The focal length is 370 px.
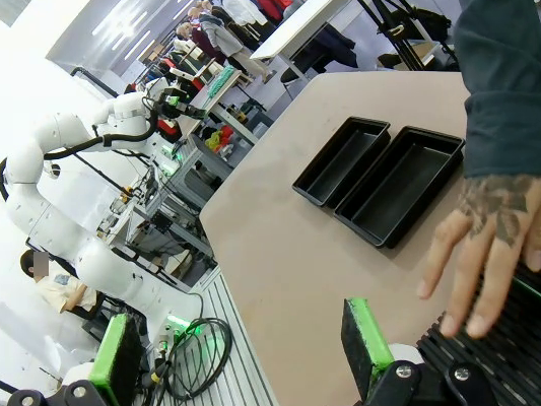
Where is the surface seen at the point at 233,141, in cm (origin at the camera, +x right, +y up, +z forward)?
(-42.3, 71.7, 424.3)

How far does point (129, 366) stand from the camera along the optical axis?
110 mm

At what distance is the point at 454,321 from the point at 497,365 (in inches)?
2.55

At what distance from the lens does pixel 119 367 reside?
10.1 centimetres

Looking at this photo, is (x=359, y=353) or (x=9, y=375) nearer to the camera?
(x=359, y=353)

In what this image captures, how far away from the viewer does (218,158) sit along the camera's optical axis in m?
2.823

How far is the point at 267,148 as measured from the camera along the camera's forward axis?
1.042m

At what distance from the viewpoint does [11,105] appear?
10.587ft

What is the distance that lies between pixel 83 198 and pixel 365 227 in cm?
257.3

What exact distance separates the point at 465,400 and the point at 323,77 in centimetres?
108.3

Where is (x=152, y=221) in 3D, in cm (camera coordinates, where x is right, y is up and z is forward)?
(-93.1, -14.5, 281.3)

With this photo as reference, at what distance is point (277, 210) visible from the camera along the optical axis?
0.778 metres

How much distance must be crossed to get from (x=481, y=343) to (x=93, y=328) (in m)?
3.736

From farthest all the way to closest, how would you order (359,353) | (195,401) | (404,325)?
1. (195,401)
2. (404,325)
3. (359,353)

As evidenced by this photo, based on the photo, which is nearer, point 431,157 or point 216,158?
point 431,157

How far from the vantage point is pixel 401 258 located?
0.451 m

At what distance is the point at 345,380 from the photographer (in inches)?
15.48

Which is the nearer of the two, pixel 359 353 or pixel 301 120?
pixel 359 353

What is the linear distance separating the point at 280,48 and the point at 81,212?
1834 millimetres

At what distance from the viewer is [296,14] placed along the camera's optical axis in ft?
7.175

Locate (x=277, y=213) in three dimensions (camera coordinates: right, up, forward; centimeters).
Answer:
(1.5, -2.2, 77.0)

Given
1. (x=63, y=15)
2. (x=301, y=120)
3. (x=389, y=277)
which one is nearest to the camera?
(x=389, y=277)

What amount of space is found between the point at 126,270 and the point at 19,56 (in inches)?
144.06
